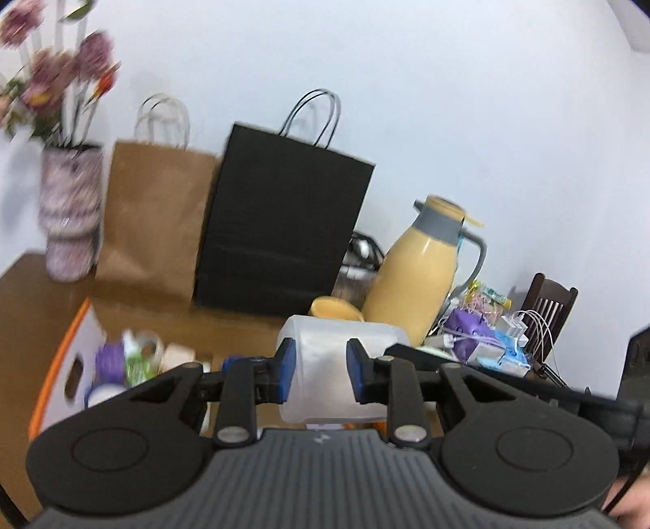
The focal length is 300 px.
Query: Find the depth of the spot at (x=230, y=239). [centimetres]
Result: approx. 49.5 centimetres
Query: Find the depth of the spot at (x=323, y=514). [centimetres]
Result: approx. 3.8 centimetres
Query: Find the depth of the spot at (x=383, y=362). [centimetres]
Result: approx. 10.7 centimetres
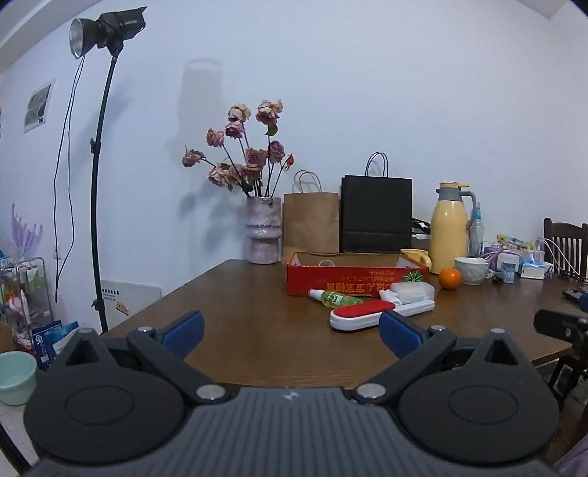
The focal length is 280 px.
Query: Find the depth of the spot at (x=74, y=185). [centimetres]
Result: approx. 114.1 centimetres
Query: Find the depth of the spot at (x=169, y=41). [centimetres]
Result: approx. 101.7 centimetres
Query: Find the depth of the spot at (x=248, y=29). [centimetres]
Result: approx. 98.8 centimetres
